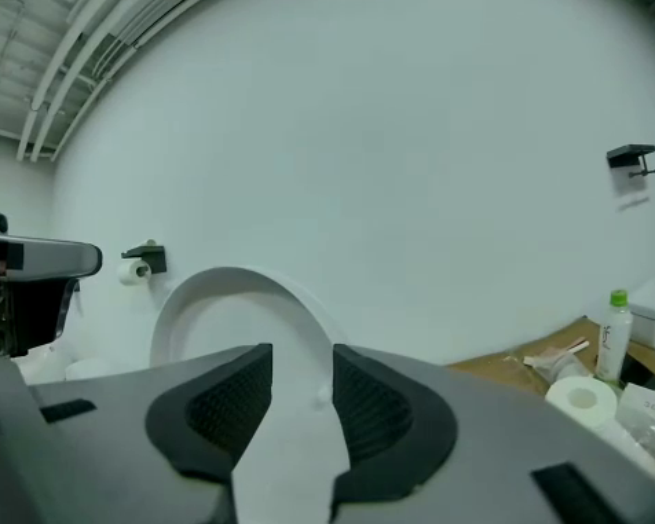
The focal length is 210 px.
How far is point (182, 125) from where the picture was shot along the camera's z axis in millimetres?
565

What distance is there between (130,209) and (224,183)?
55.8 centimetres

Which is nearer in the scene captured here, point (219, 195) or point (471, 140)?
point (471, 140)

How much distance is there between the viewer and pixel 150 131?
1.974 feet

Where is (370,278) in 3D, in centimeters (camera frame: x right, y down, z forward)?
(10.1, 3.9, 48.5)

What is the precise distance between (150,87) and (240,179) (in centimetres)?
89.2

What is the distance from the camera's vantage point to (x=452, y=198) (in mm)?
438

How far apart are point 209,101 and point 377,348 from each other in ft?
3.105

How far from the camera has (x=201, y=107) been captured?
545 millimetres

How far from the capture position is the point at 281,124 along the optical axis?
49.8cm

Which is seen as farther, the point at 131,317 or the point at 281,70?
the point at 131,317

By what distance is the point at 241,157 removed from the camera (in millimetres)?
527

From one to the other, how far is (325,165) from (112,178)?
3.682ft

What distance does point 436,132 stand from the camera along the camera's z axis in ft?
1.407

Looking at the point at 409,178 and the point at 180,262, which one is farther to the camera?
the point at 180,262

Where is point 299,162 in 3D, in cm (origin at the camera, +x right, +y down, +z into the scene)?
(-6.9, -25.7, 49.8)

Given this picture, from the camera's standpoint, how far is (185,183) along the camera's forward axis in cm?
57.4
